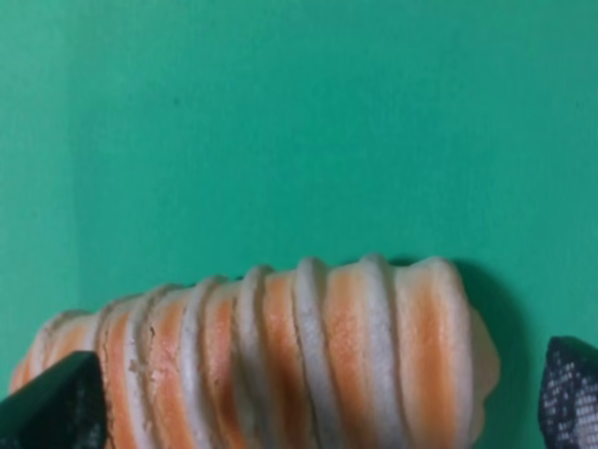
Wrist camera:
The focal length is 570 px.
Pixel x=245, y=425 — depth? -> Somewhere near 13.4 cm.
